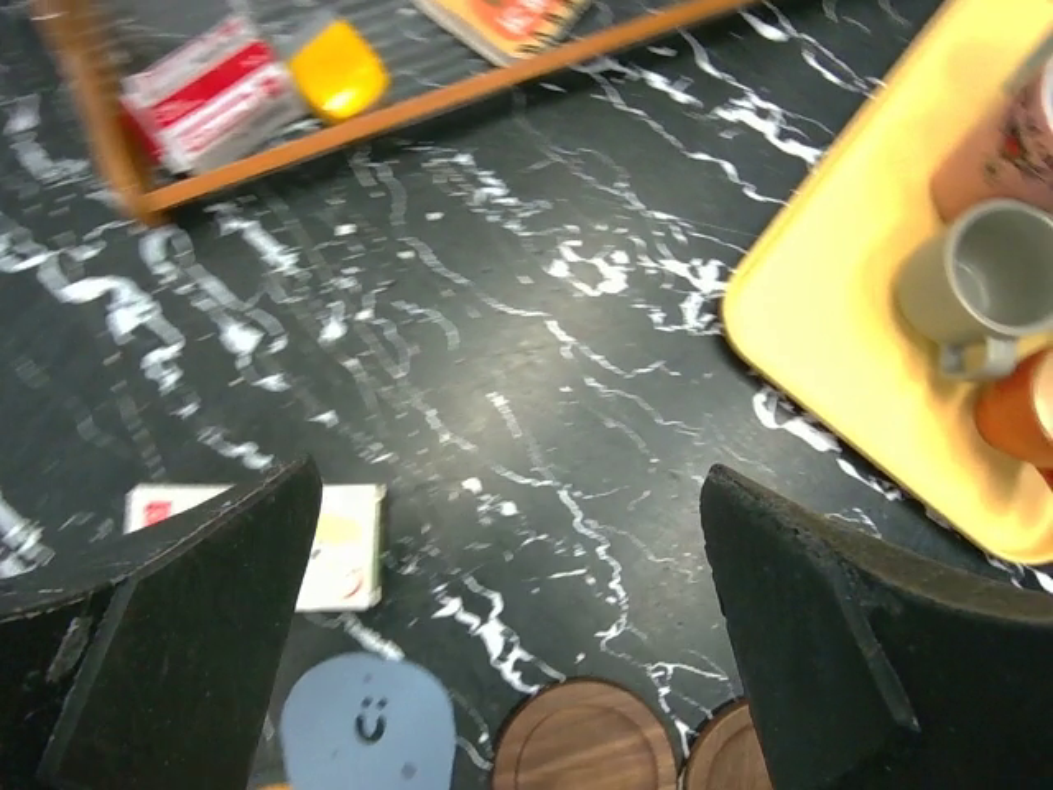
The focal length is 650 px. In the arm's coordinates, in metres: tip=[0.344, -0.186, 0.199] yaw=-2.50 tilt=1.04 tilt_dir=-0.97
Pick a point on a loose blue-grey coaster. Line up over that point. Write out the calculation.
Loose blue-grey coaster: at (366, 724)
Spot straight below the gripper: (489, 498)
Error right in the image: about -0.059 m
Error up in the image: about -0.109 m
Image right, in the arm's axes = (cos(yaw), sin(yaw)) = (cos(-2.50), sin(-2.50)) = (-0.801, -0.598)
Image up, in the arm's axes = (-sin(yaw), cos(yaw)) = (0.598, -0.801)
Move = error right * image right + error up * image up = -0.059 * (-0.801, -0.598) + (-0.109) * (0.598, -0.801) = (-0.018, 0.123) m
Goal = tip + move = (0.344, -0.186) + (-0.018, 0.123) = (0.326, -0.063) m
Length of the move = sqrt((-0.018)^2 + 0.123^2) = 0.124 m
Lined up to begin with (within 0.02 m)? 0.124 >= 0.02, so no
